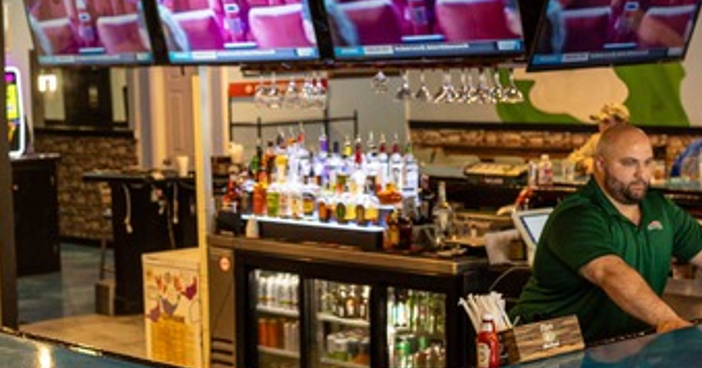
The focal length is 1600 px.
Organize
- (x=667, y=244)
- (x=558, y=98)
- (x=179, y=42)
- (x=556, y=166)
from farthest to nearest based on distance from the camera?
(x=558, y=98)
(x=556, y=166)
(x=179, y=42)
(x=667, y=244)

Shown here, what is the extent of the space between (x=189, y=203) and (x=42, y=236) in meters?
3.22

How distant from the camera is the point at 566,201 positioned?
18.7 ft

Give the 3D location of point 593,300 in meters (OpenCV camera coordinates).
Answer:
(0.85, 0.41, 5.64)

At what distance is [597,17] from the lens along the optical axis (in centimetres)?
684

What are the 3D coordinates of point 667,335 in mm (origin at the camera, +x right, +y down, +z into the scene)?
(988, 475, 5019)

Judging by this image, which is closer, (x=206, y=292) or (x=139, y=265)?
(x=206, y=292)

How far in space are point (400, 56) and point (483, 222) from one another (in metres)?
1.40

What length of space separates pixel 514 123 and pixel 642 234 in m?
10.4

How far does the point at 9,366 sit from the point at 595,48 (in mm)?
3164

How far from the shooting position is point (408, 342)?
26.2 ft

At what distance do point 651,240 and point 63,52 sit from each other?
4.40 m

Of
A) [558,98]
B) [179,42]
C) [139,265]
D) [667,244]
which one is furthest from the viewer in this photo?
[558,98]

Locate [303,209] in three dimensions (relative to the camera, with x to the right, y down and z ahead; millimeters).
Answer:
(-256, 139, 8605)

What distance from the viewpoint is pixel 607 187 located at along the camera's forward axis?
5613mm

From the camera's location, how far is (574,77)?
15.2 metres

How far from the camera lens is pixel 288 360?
8.77 meters

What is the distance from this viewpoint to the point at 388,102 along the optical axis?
14.5 metres

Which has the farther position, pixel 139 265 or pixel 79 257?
pixel 79 257

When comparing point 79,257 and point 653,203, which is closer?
point 653,203

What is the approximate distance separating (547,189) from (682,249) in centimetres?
322

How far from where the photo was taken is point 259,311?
29.1 feet

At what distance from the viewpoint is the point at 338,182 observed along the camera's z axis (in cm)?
843
